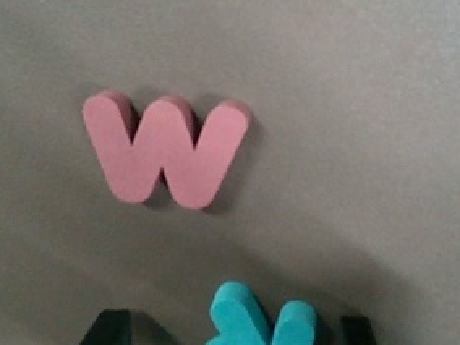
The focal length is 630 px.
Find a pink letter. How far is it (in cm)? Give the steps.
Position in the image: (164, 148)
Edge pixels: (93, 144), (233, 156)
Span in pixels = sqrt((233 - 93)**2 + (156 - 144)**2) = 141 px
True span ~ 3.1 cm
Distance from the camera = focal length * true span / span in pixels = 630 * 3.1 / 141 = 13.9 cm
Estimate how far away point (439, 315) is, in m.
0.149
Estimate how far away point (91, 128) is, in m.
0.136
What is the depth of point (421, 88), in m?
0.137
